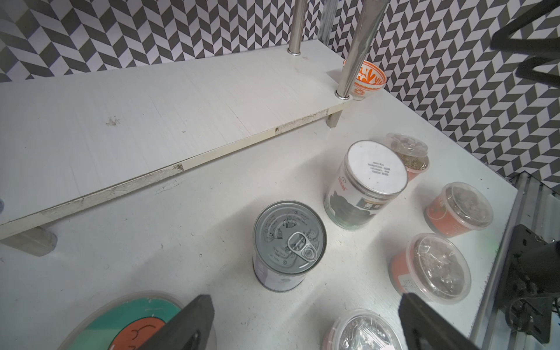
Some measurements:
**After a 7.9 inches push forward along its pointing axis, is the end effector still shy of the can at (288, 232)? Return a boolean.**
false

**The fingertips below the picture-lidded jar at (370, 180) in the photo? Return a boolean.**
true

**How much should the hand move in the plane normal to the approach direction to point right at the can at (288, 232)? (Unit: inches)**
left by 0.2, down by 1.6

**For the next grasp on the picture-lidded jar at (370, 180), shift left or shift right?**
right

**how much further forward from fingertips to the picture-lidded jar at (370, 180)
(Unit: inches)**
5.9

